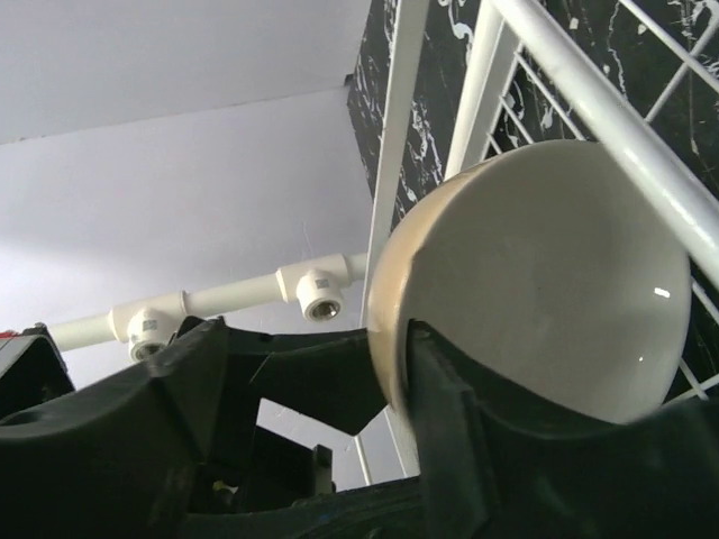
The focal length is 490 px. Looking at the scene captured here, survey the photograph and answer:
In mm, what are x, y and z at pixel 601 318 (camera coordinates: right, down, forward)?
(97, 20, 198)

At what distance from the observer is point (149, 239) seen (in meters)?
0.729

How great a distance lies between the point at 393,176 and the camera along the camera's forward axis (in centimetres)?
30.6

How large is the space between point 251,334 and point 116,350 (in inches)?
22.10

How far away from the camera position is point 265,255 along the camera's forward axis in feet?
2.461

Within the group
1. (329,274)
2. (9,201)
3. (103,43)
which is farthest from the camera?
(9,201)

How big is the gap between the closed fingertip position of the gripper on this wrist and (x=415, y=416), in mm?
41

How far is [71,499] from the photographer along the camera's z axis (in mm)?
58

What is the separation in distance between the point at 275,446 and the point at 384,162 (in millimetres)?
170

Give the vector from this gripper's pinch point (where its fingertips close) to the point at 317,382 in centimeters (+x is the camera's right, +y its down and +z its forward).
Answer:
(-0.5, 3.2, 7.1)

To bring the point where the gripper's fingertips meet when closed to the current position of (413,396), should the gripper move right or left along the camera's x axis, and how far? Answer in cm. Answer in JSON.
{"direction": "right", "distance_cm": 2.8}

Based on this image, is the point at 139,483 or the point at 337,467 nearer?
the point at 139,483

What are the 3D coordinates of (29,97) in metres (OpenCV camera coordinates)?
(-0.451, -0.236, 0.643)

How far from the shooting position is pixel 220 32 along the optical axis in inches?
24.35

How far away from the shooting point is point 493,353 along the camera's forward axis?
19.0 centimetres

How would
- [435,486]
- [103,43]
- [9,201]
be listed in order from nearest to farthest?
1. [435,486]
2. [103,43]
3. [9,201]

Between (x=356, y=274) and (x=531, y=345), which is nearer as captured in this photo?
(x=531, y=345)

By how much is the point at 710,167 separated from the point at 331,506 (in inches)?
8.01

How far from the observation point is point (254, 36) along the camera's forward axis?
640 mm

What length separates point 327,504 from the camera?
0.472 ft

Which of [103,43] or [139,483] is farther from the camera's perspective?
[103,43]

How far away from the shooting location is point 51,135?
0.737 metres

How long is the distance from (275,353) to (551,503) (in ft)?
0.554

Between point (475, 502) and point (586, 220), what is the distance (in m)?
0.132

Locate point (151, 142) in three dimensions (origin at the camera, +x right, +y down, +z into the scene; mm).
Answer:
(-330, -202, 757)

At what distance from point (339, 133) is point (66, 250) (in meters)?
0.461

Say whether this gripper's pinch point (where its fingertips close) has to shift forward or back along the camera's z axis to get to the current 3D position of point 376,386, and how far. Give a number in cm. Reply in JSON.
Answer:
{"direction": "forward", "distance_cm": 7.3}
